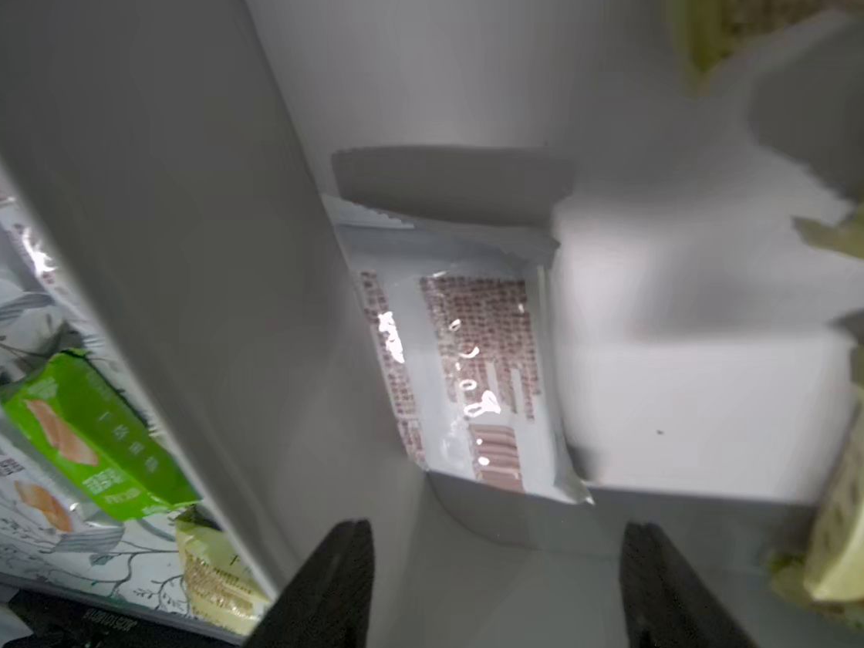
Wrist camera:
What translation, sideways and vertical only, points the jaws at the white packet at <450, 284>?
0.011 metres left, then 0.036 metres up.
Robot self-check: advance 0.011 metres in gripper direction; still short of the white packet at <450, 284>?
Yes.
Are the gripper fingertips closer than 0.35 metres to the green packet at <69, 412>?
Yes.
